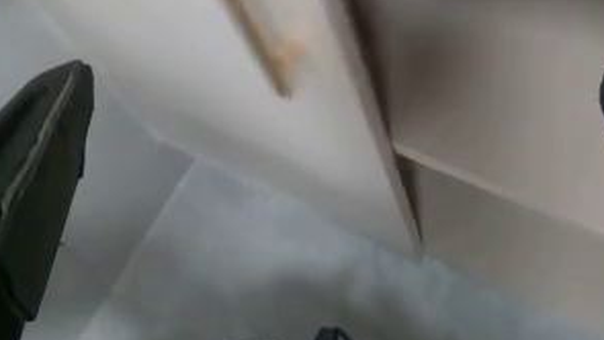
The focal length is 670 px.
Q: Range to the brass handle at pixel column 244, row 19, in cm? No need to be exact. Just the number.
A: 43
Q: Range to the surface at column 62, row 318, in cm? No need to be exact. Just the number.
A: 100
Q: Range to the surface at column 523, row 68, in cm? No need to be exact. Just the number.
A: 57
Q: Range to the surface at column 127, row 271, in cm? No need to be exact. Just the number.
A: 106
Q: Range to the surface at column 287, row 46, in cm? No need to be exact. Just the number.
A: 46
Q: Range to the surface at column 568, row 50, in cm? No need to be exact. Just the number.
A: 57
